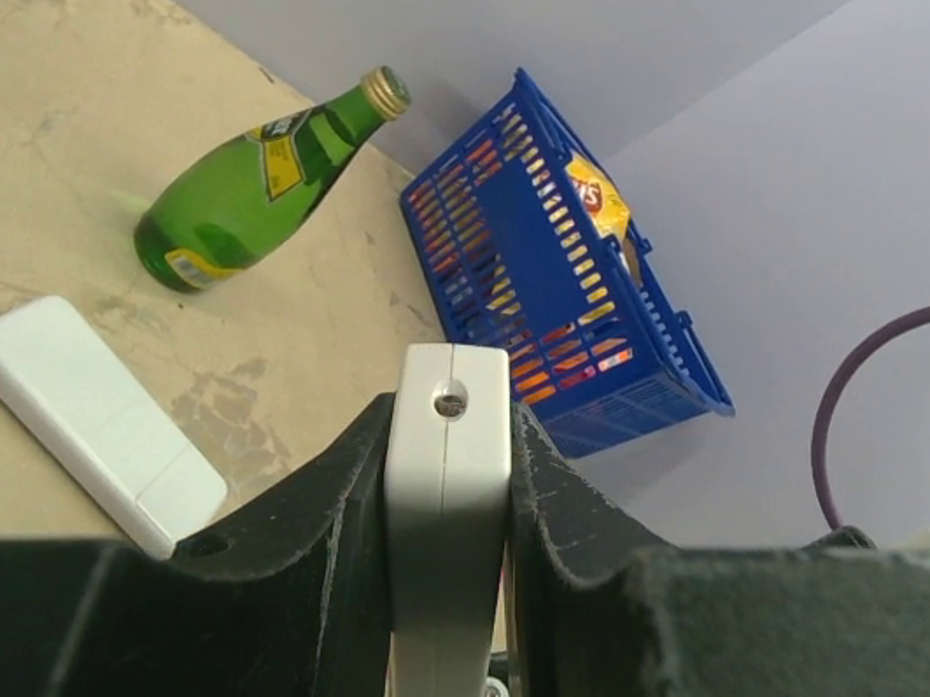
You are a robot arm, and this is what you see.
- Guess the length of the green bottle @ (x=247, y=195). Answer in millimeters. Tell me briefly.
- It comes to about 189mm.
- Not the length, the width: how wide is the green bottle @ (x=247, y=195)? Answer in millimeters. Tell me briefly.
- roughly 57mm
- Of the blue basket @ (x=610, y=366) and the green bottle @ (x=247, y=195), which one is farther from the camera? Tell me briefly.
- The blue basket is deeper.
- How far apart, point to point, are the white remote @ (x=37, y=356) and the green bottle @ (x=247, y=195)? Answer in millimeters. Tell me briefly.
- They're about 134mm apart.
